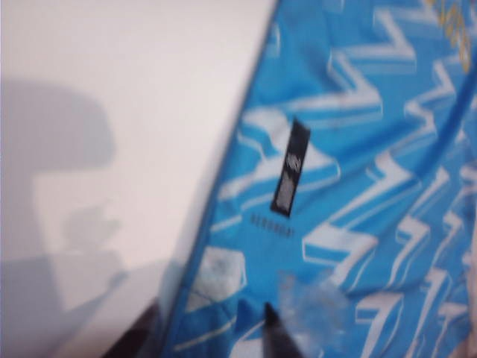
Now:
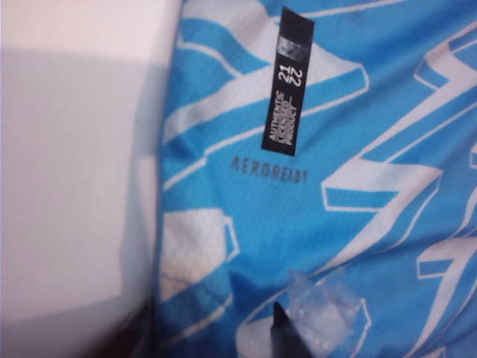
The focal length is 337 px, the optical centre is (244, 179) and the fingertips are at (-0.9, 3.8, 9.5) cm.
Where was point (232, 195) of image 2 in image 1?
[248, 241]
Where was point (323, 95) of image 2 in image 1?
[311, 178]
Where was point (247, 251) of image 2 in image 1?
[251, 284]
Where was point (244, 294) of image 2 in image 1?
[243, 318]
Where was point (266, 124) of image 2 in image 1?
[275, 194]
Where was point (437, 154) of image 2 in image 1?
[376, 227]
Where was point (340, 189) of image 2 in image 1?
[314, 245]
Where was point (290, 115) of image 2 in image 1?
[290, 190]
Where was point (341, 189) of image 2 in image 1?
[314, 245]
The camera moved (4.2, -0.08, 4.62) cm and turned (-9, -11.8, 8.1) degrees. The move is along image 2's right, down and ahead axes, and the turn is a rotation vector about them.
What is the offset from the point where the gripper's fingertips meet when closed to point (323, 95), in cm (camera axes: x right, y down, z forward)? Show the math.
In image 1: (311, 178)
Lens distortion: small
Without the rotation = (311, 178) rotated by (9, 11.8, -8.1) degrees = (384, 107)
Disparity in x = 384 - 323 = 61 px
Pixels from centre = 384 - 244 = 140 px
Depth = (focal length * move right - pixels from centre * move ahead) / disparity = (337 * 4.2 - 140 * 4.62) / 61 = (1415.4 - 646.8) / 61 = 768.6 / 61 = 12.6 cm
Right of the camera = (x - centre x) * depth / focal length = (323 - 244) * 12.6 / 337 = 3.0 cm
Down from the camera = (y - centre y) * depth / focal length = (95 - 179) * 12.6 / 337 = -3.1 cm
Offset = (right, down, depth) - fingertips = (3.0, -3.1, 12.6) - (-0.9, 3.8, 9.5) = (3.9, -6.9, 3.1) cm
Between the fingers? no
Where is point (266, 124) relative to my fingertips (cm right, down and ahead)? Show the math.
In image 1: (275, 194)
Lens distortion: small
Without the rotation = (275, 194) rotated by (9, 11.8, -8.1) degrees = (346, 131)
Disparity in x = 346 - 266 = 80 px
Pixels from centre = 346 - 244 = 102 px
Depth = (focal length * move right - pixels from centre * move ahead) / disparity = (337 * 4.2 - 102 * 4.62) / 80 = (1415.4 - 471.24) / 80 = 944.16 / 80 = 11.8 cm
Right of the camera = (x - centre x) * depth / focal length = (266 - 244) * 11.8 / 337 = 0.8 cm
Down from the camera = (y - centre y) * depth / focal length = (124 - 179) * 11.8 / 337 = -1.9 cm
Offset = (right, down, depth) - fingertips = (0.8, -1.9, 11.8) - (-0.9, 3.8, 9.5) = (1.7, -5.7, 2.3) cm
Between the fingers? no
